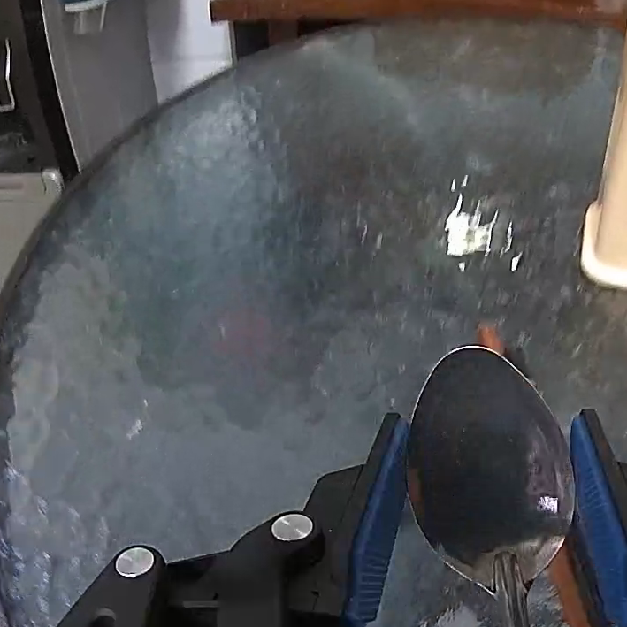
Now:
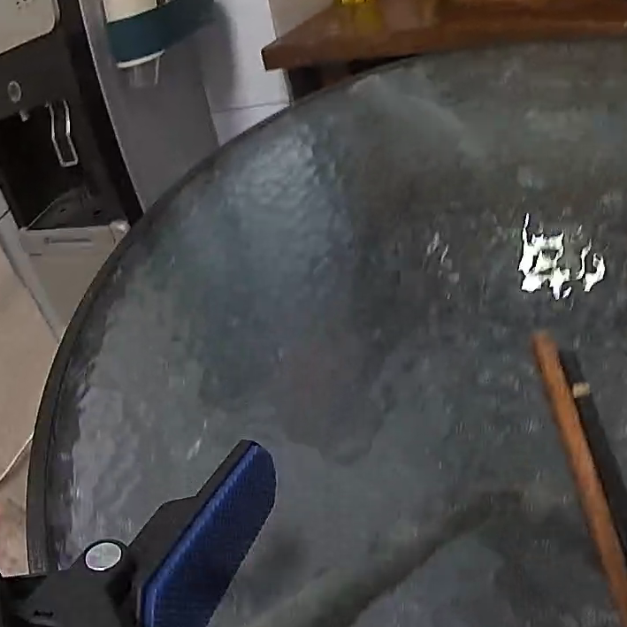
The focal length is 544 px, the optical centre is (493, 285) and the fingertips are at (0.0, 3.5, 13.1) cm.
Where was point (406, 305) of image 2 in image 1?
[349, 286]
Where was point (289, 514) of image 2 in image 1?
[225, 499]
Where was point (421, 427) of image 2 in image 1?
[361, 416]
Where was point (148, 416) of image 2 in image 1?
[84, 392]
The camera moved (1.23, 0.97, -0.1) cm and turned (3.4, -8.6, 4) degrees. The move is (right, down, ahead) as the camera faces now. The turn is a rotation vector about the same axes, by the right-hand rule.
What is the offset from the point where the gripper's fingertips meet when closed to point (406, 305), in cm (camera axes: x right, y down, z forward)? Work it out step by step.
Same point in image 1: (349, 286)
Lens distortion: too large to triangulate
Depth ≈ 25.0 cm
Right of the camera = (x - centre x) · depth / focal length = (406 - 493) · 25.0 / 544 = -4.0 cm
Down from the camera = (y - centre y) · depth / focal length = (305 - 285) · 25.0 / 544 = 0.9 cm
Offset = (right, down, depth) - fingertips = (-4.0, 0.9, 25.0) - (0.0, 3.5, 13.1) = (-4.0, -2.6, 11.9) cm
Between the fingers? no
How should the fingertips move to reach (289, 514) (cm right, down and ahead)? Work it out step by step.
Same point in image 1: (225, 499)
Lens distortion: too large to triangulate
Depth ≈ 16.9 cm
Right of the camera ≈ -7.2 cm
Down from the camera ≈ 8.0 cm
Offset = (right, down, depth) - fingertips = (-7.2, 8.0, 16.9) - (0.0, 3.5, 13.1) = (-7.2, 4.5, 3.8) cm
Between the fingers? no
